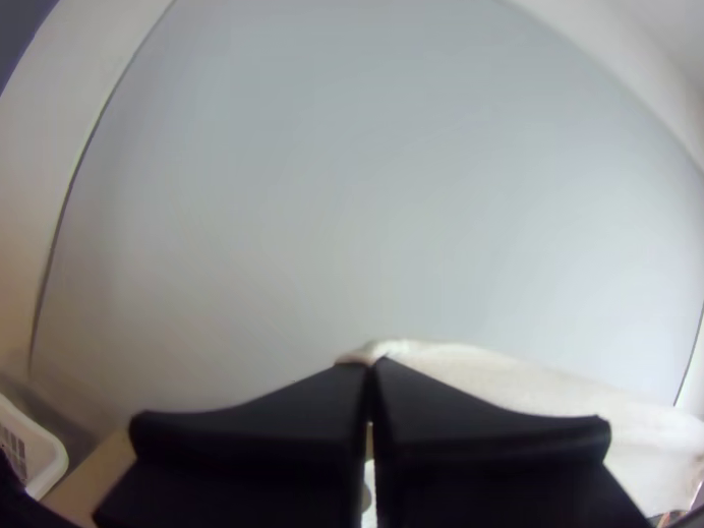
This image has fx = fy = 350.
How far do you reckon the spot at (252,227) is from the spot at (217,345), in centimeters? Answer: Around 22.7cm.
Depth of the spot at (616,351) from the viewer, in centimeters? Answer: Around 69.6cm.
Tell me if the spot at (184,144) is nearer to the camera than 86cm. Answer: Yes.
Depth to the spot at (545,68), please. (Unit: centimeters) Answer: Around 68.2cm.
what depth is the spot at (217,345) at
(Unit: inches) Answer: Around 23.8in.
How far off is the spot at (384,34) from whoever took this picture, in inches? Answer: Around 25.5in.
